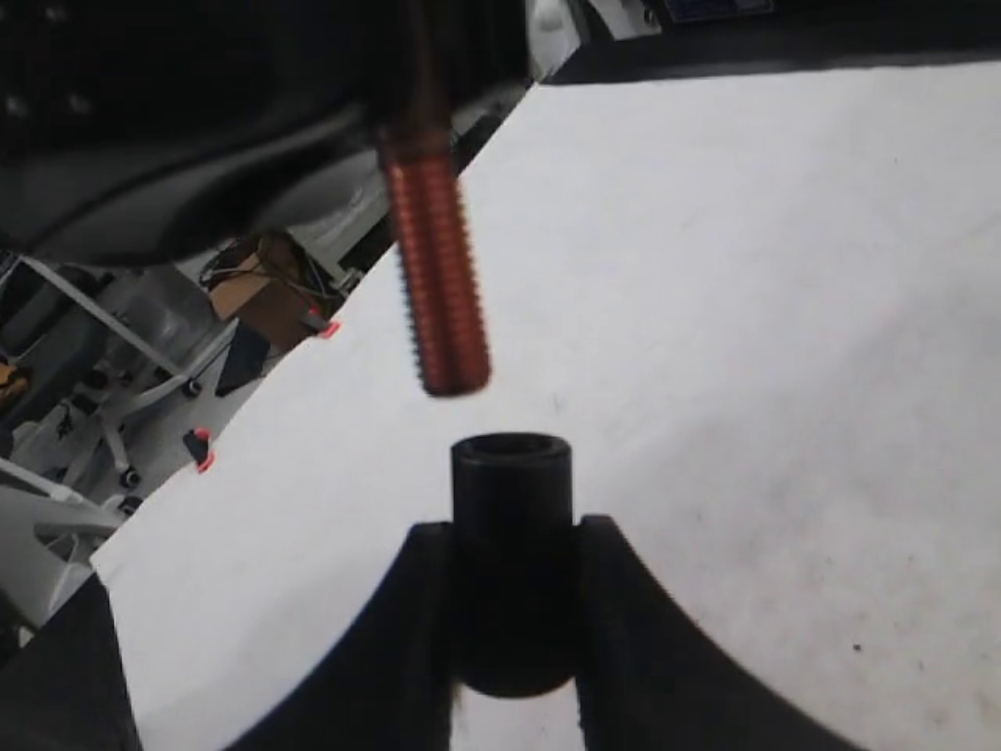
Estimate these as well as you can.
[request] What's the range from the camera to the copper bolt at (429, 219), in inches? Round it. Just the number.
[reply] 4
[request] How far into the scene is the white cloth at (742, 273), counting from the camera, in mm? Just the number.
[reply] 434
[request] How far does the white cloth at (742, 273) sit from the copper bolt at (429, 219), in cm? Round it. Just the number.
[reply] 37
